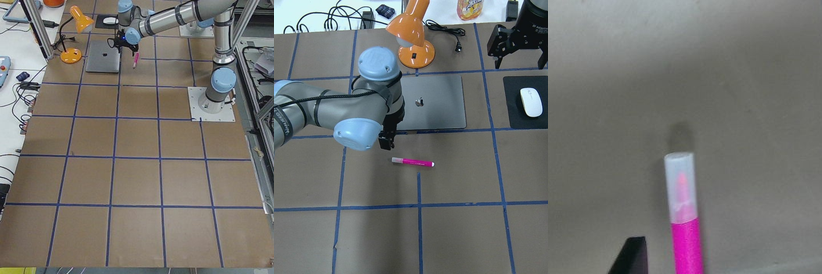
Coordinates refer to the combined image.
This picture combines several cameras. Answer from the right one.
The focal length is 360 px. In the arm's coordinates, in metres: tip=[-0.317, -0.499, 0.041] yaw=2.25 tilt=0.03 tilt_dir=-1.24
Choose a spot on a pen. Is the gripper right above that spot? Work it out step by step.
Pen: pixel (686, 236)
Spot straight below the gripper: (752, 205)
Offset right in the picture ≈ -0.036 m
Offset up in the picture ≈ -0.015 m
Picture right, in the arm's axes = (cos(yaw), sin(yaw)) = (cos(2.25), sin(2.25)) = (-0.628, 0.778)
Picture up, in the arm's axes = (-sin(yaw), cos(yaw)) = (-0.778, -0.628)
Move = offset right × picture right + offset up × picture up = -0.036 × (-0.628, 0.778) + (-0.015) × (-0.778, -0.628) = (0.034, -0.019) m
Goal = tip + move = (-0.317, -0.499) + (0.034, -0.019) = (-0.283, -0.518) m
Length of the move = √(0.034² + (-0.019)²) = 0.039 m
Lined up (within 0.02 m)? 0.039 ≥ 0.02, so no
